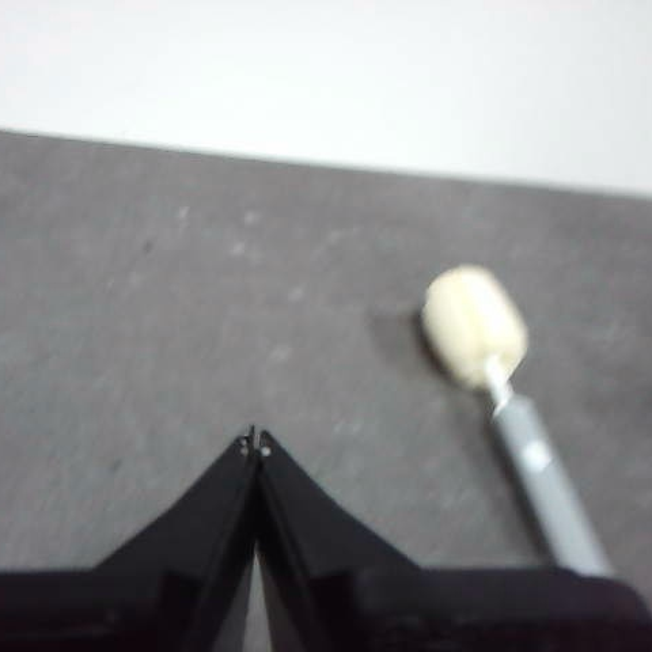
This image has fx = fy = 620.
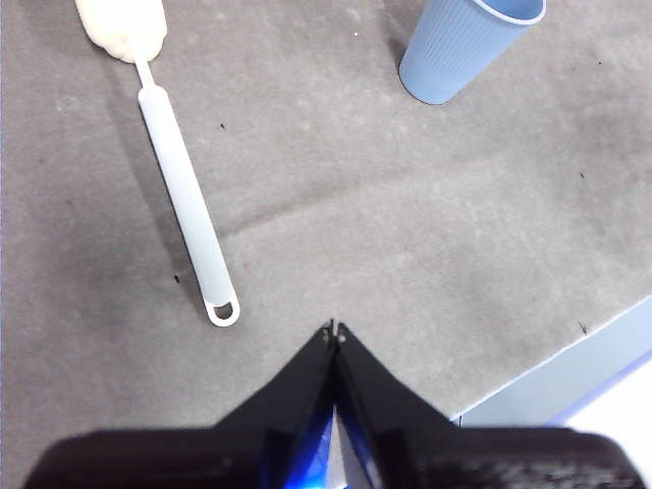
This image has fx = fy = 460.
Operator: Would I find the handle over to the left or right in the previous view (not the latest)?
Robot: right
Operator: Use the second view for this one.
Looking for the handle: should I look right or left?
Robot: left
